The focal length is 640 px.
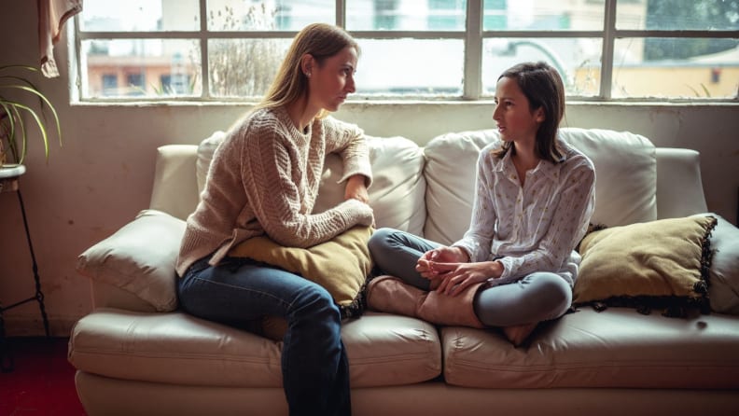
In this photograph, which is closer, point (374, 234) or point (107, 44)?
point (374, 234)

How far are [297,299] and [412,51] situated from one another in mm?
1390

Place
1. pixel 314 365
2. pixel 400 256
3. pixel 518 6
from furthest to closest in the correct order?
1. pixel 518 6
2. pixel 400 256
3. pixel 314 365

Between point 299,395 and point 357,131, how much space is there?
3.39 feet

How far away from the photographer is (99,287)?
190 cm

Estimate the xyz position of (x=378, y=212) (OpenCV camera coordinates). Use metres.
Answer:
(0.03, 0.01, 2.26)

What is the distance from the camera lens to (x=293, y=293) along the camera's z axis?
1.72 meters

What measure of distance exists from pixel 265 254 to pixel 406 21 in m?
1.30

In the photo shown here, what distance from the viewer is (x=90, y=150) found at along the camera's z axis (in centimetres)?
265

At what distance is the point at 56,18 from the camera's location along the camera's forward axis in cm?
244

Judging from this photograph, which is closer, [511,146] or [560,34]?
[511,146]

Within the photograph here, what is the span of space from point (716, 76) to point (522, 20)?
0.84 meters

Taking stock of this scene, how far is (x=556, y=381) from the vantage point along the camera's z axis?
67.5 inches

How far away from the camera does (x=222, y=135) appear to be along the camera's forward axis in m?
2.39

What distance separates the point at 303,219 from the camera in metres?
1.90

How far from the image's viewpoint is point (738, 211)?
2596mm

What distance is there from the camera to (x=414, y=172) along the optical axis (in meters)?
2.36

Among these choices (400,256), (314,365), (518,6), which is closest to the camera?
(314,365)

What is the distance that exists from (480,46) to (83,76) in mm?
1665

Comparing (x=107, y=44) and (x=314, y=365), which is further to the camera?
(x=107, y=44)

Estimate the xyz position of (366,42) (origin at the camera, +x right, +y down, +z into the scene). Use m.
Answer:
(-0.01, -0.69, 2.68)

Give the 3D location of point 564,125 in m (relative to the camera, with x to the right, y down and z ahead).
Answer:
(0.79, -0.33, 2.59)

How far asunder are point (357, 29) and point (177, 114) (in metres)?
0.82
